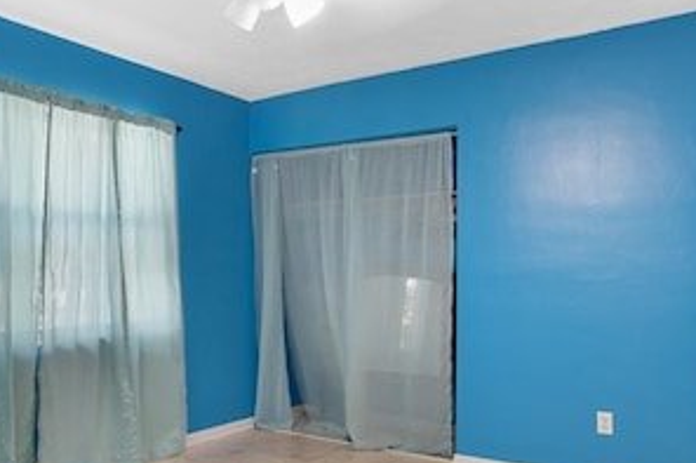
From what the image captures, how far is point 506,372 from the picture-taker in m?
4.26

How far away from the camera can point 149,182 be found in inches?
159

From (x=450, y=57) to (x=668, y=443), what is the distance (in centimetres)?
253

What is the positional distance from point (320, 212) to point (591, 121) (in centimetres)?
176

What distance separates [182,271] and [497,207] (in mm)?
2074

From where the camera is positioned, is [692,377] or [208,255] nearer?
[692,377]

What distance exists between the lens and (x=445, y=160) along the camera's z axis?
4550 millimetres

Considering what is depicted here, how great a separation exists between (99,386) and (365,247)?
2.07 metres

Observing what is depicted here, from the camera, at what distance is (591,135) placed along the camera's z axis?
4.15 m

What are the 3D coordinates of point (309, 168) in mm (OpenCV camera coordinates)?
(-324, -466, 4984)

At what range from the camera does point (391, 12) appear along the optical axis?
3.64 m

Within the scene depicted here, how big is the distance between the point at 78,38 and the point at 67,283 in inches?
55.8

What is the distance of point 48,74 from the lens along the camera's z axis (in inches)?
136

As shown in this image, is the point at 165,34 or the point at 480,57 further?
the point at 480,57

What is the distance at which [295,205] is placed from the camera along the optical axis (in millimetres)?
5023

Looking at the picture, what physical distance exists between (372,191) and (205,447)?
7.01 ft

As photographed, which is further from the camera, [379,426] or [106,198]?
[379,426]

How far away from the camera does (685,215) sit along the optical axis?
3.92 m

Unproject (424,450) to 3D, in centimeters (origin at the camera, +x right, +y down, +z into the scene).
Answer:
(47, 146, 447)

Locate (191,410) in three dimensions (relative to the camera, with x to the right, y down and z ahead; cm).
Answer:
(-111, 127, 444)

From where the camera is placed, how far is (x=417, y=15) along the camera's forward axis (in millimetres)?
3705
